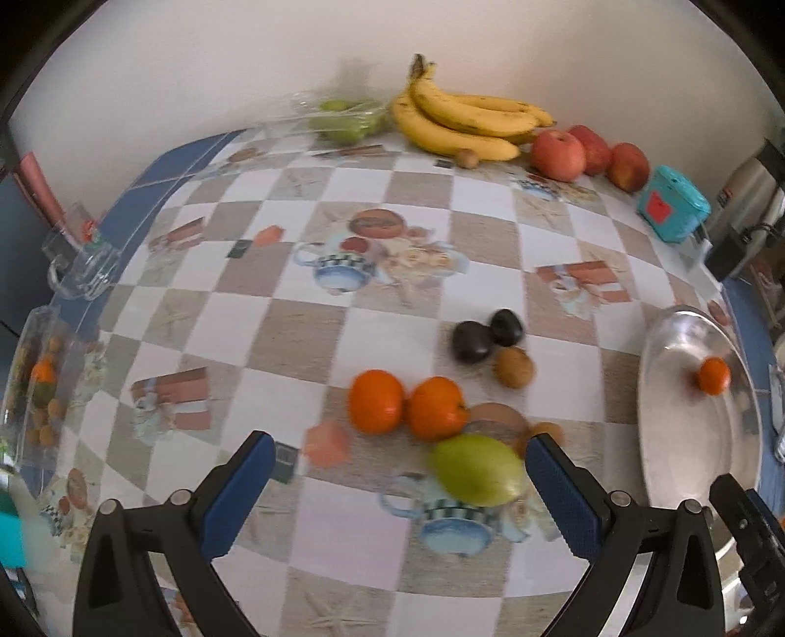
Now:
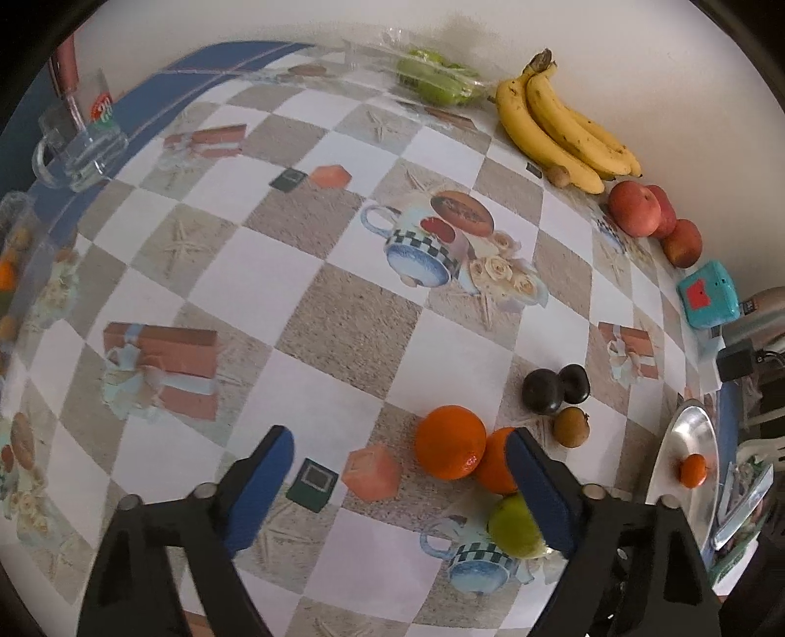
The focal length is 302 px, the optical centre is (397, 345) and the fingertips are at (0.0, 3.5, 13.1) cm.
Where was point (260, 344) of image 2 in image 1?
[235, 368]
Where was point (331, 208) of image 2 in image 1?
[271, 258]
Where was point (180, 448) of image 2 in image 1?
[190, 454]
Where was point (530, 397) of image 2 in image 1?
[457, 350]
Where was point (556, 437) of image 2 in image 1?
[504, 384]
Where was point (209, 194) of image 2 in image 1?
[186, 276]
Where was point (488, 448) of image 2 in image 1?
[413, 399]
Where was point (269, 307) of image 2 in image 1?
[238, 341]
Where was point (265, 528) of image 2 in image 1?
[254, 507]
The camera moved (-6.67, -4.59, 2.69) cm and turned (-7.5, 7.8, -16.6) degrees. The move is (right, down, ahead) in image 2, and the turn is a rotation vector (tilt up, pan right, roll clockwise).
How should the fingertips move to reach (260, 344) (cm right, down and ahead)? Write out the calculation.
Match in image 1: (235, 368)
Lens distortion: too large to triangulate
Depth ≈ 15.1 cm
Right of the camera ≈ -7.4 cm
Down from the camera ≈ 0.0 cm
From the fingertips = (right, down, depth) - fingertips = (-7.4, 0.0, 15.1) - (0.0, 3.5, 13.1) = (-7.4, -3.5, 2.0) cm
Would the fingertips close on that exact spot? no
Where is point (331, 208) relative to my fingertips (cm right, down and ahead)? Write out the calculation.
Match in image 1: (271, 258)
Lens distortion: too large to triangulate
Depth ≈ 18.7 cm
Right of the camera ≈ -4.5 cm
Down from the camera ≈ -9.4 cm
From the fingertips = (right, down, depth) - fingertips = (-4.5, -9.4, 18.7) - (0.0, 3.5, 13.1) = (-4.5, -12.9, 5.6) cm
Would the fingertips close on that exact spot? no
